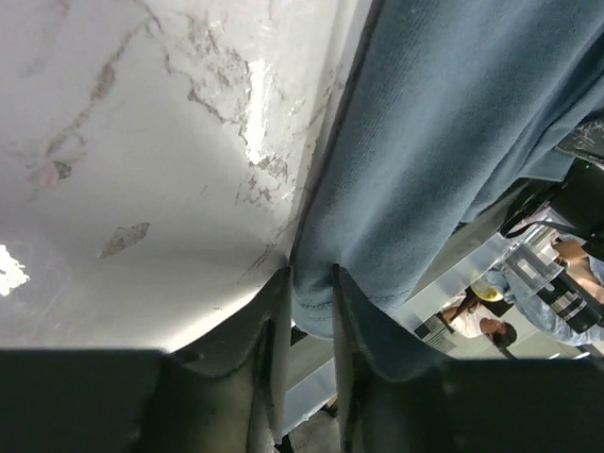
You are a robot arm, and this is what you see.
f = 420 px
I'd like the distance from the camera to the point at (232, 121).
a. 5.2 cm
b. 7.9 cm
b.
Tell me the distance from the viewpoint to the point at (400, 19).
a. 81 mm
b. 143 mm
a.
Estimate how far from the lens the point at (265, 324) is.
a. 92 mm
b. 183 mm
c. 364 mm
a.
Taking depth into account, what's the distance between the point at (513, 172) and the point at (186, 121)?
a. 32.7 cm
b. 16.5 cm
b.
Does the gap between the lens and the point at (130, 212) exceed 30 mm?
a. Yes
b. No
a.
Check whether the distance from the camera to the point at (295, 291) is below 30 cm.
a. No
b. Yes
b.
